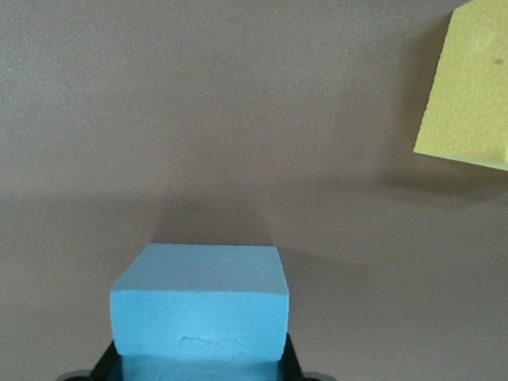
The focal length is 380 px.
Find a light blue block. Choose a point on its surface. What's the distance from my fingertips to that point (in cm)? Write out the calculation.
Where the fingertips would meet: at (202, 365), depth ~ 16.4 cm
Light blue block: at (198, 312), depth ~ 12.9 cm
Forward = object depth - fingertip depth = 12.9 - 16.4 = -3.5 cm
Right of the fingertips ~ 0.1 cm
Down from the fingertips ~ -3.1 cm
Total distance = sqrt(forward**2 + right**2 + down**2) = sqrt((-3.5)**2 + 0.1**2 + (-3.1)**2) = 4.7 cm
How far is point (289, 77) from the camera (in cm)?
16.4
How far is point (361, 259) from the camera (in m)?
0.181
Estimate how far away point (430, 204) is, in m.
0.175
